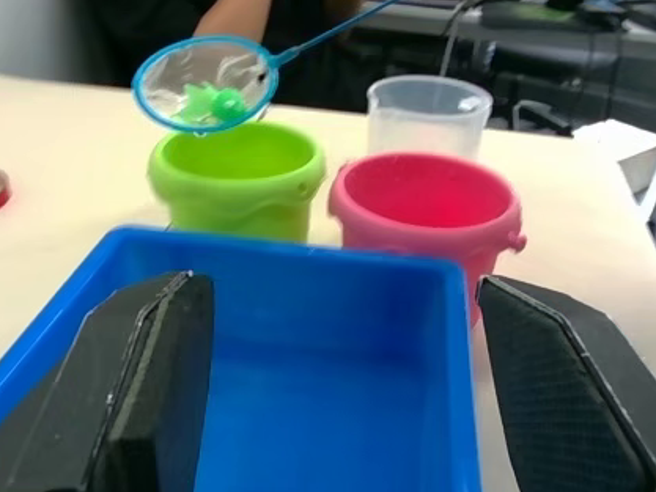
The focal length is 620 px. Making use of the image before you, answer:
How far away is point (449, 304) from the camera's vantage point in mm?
276

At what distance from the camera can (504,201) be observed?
34.5 centimetres

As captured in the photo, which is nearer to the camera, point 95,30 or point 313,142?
point 313,142

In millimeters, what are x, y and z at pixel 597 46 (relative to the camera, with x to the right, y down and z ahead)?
(461, -342, 1056)

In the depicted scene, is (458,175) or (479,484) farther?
(458,175)

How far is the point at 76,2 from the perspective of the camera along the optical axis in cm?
93.8

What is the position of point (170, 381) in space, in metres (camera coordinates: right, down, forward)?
(-0.017, 0.014, 0.065)

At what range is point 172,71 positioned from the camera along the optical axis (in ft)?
1.072

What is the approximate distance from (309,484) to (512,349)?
0.193m

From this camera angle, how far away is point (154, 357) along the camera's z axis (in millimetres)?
66

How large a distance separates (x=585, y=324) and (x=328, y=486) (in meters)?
0.206

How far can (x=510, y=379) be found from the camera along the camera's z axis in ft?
0.282

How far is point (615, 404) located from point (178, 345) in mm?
48

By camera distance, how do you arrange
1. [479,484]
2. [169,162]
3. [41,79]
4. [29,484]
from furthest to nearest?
[41,79]
[169,162]
[479,484]
[29,484]

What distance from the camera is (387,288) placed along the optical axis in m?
0.311

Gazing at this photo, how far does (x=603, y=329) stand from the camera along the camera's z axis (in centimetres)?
7.1

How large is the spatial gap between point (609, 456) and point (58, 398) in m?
0.054
